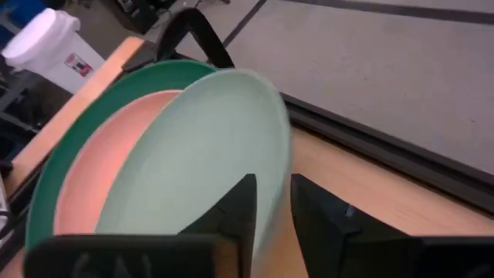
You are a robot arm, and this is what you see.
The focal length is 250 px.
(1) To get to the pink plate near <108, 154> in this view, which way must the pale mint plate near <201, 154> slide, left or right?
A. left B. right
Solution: A
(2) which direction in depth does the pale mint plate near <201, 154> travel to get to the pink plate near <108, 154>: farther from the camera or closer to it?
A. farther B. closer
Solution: A
